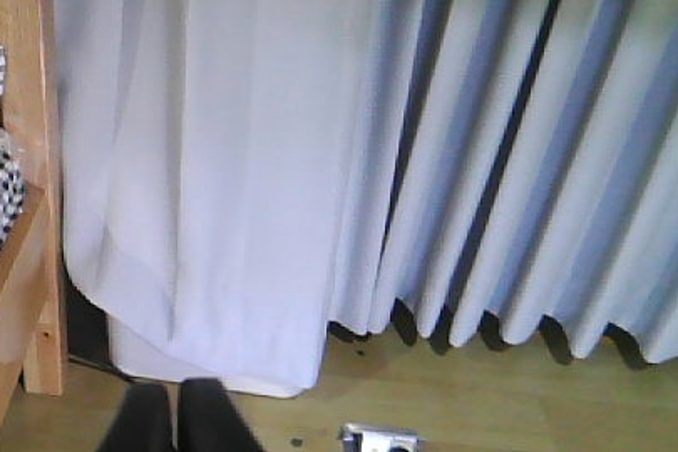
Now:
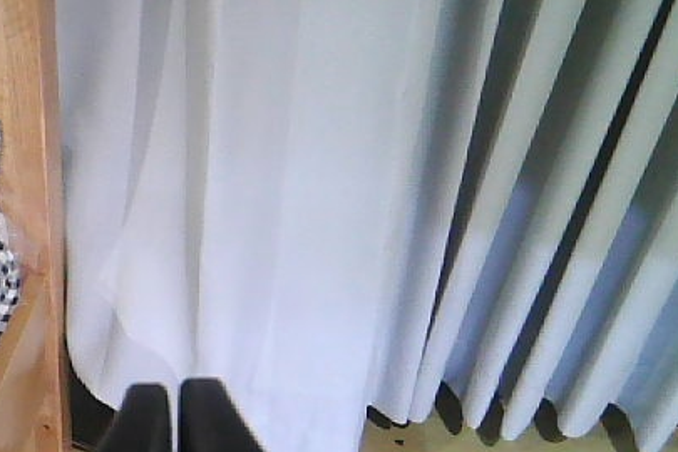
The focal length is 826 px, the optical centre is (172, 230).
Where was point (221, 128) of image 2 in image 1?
[196, 54]
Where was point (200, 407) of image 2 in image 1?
on the gripper
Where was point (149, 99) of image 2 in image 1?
[133, 33]
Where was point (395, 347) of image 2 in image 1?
[354, 263]
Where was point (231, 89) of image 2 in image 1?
[204, 19]
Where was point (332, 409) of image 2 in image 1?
[297, 311]
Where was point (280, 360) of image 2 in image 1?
[251, 268]
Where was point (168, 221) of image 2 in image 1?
[151, 142]
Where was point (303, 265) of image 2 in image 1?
[270, 180]
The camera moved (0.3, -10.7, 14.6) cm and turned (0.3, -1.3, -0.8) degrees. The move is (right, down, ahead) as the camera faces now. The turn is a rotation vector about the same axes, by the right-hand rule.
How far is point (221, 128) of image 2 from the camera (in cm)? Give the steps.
In image 1: (196, 54)
Lens distortion: small
Corrected for the turn = (196, 54) rotated by (-0.3, 1.3, 0.8) degrees = (217, 59)
Shift in y = 59 - 128 = -69 px
Pixels from centre = 59 - 230 = -171 px
Depth = (focal length × move down - pixels from centre × move ahead) / shift = (826 × (-10.7) - (-171) × 14.6) / (-69) = (-8838.2 - (-2496.6)) / (-69) = -6341.6 / (-69) = 91.9 cm
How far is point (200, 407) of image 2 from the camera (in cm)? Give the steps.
In image 1: it moves with the camera, so can't triangulate
Estimated depth ≈ 10.7 cm
